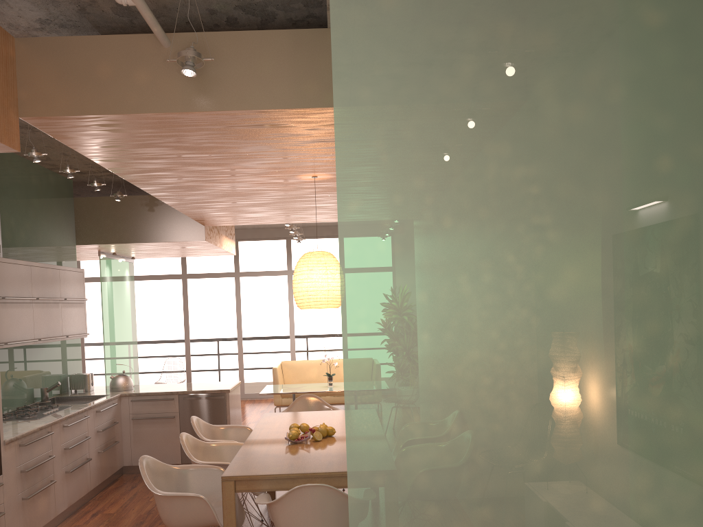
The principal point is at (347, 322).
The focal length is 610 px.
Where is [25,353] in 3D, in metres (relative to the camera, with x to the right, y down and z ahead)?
(-3.21, 0.31, 6.05)

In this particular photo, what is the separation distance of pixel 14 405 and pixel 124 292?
3.44 metres

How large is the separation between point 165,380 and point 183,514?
8528mm

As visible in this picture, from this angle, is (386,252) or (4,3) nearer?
(386,252)

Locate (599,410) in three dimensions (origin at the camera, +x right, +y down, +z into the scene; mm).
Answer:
(871, 305, 2090)

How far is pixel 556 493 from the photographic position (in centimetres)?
210

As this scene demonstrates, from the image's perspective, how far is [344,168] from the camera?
6.74 feet

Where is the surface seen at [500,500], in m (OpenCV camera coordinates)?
(0.53, 0.62, 2.09)

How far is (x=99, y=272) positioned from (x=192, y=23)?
9208 mm

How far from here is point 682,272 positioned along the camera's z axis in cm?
208

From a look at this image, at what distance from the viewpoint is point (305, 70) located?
308 cm

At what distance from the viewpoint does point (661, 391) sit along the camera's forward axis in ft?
6.86

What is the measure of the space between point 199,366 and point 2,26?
29.0 ft

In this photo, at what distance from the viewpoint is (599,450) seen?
2094mm

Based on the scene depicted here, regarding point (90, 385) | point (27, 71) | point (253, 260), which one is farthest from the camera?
point (253, 260)

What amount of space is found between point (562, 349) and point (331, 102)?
178cm

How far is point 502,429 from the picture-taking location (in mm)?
2087

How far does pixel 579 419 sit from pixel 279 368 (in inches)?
330

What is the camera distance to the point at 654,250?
208cm

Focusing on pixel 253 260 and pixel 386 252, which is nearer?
pixel 386 252

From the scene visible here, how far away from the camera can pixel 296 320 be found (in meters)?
11.8

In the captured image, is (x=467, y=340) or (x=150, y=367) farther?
(x=150, y=367)

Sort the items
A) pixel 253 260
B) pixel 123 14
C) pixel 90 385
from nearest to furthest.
pixel 123 14 → pixel 90 385 → pixel 253 260
